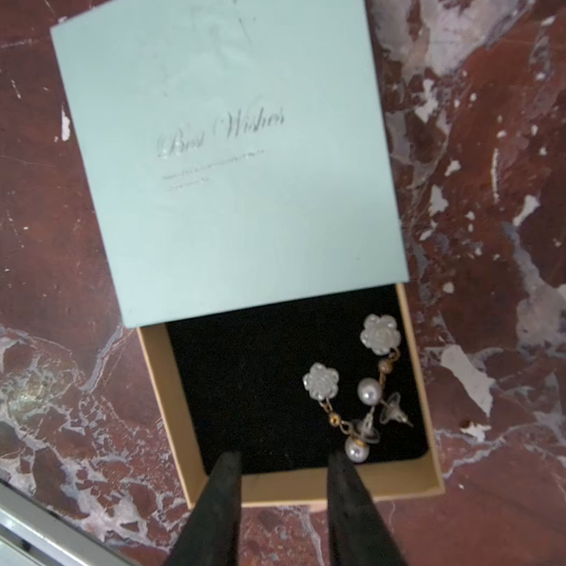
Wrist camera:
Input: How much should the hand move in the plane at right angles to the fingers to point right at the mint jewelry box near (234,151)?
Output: Left: 0.6 inches; up: 2.7 inches.
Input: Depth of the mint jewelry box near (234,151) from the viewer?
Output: 4.1 inches.
